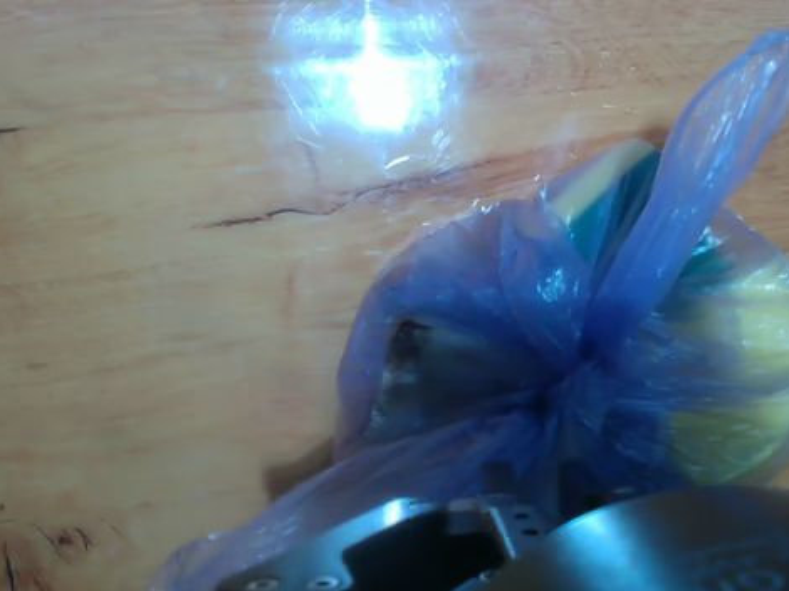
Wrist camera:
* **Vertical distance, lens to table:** 414 millimetres.
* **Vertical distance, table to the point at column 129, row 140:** 0 millimetres.
